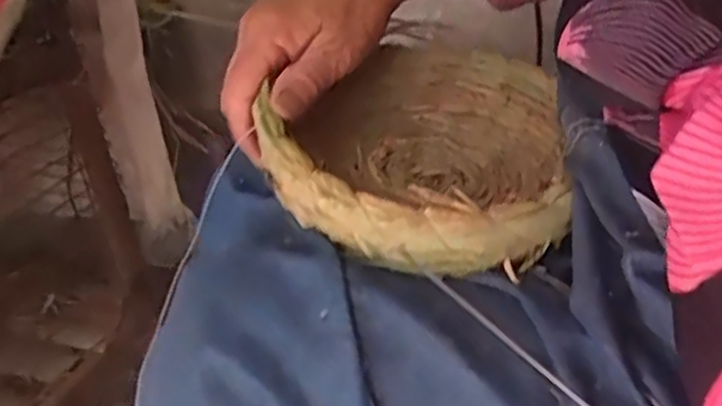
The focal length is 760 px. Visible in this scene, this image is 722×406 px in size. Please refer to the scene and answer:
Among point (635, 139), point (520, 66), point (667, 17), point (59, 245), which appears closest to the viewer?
point (667, 17)

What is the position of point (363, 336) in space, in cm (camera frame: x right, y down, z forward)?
(0.1, 5.8, 32.8)

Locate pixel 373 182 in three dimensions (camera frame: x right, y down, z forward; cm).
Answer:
(0.7, -1.1, 41.0)

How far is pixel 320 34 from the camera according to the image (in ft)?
1.285

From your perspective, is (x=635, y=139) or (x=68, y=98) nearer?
(x=635, y=139)

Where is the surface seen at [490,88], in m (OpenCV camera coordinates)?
(0.078, -0.069, 0.457)

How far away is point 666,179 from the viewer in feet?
0.827

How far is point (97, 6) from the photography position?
0.712 m

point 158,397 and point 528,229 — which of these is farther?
point 158,397

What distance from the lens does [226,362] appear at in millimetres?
334

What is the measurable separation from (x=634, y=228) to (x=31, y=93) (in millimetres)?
532

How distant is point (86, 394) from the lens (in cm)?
89.9

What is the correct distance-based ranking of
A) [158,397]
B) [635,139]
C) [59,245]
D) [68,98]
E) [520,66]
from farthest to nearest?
[59,245], [68,98], [520,66], [158,397], [635,139]

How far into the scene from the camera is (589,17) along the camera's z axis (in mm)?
309

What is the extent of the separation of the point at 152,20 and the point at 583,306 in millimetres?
736

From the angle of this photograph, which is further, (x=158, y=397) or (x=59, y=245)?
(x=59, y=245)

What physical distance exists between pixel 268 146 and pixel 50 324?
48.9 cm

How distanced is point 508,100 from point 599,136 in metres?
0.120

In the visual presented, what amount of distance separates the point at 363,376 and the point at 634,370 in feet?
0.356

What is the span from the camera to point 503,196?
1.338ft

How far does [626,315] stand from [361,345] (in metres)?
0.111

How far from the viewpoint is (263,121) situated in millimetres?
378

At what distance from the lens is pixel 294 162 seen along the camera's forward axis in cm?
34.6
